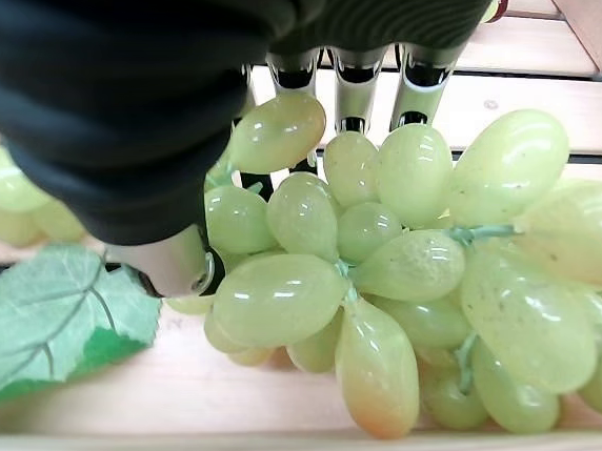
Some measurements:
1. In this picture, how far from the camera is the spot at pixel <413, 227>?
In camera coordinates, the spot at pixel <413, 227> has a depth of 11.4 cm.
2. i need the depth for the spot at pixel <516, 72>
In camera coordinates, the spot at pixel <516, 72> has a depth of 24.8 cm.
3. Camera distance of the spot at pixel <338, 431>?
The image puts the spot at pixel <338, 431> at a depth of 13.2 cm.
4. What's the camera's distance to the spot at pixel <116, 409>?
Seen from the camera, the spot at pixel <116, 409> lies at a depth of 13.7 cm.
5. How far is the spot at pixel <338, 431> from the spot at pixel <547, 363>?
The spot at pixel <338, 431> and the spot at pixel <547, 363> sit about 7.9 cm from each other.
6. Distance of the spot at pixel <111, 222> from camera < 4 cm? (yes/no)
No
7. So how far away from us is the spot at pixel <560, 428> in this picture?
The spot at pixel <560, 428> sits 12.4 cm from the camera.
